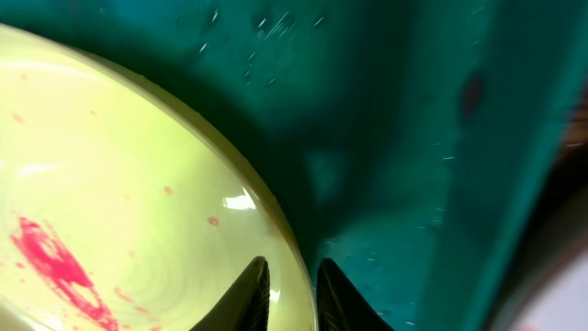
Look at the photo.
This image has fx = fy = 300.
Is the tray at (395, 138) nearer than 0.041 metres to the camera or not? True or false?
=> False
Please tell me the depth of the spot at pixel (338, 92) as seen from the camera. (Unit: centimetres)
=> 8.2
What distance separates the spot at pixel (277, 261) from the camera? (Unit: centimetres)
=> 10.5
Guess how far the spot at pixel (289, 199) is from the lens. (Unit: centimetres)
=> 10.0
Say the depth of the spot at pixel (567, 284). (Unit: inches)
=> 3.8
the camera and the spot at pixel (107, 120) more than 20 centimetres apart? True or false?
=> False
